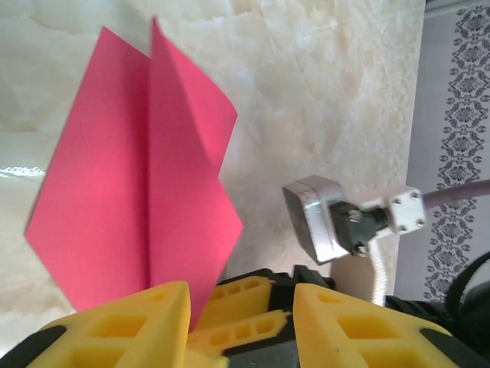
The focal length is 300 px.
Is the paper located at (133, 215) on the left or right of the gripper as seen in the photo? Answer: Left
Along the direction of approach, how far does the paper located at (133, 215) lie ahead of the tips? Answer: About 70 millimeters
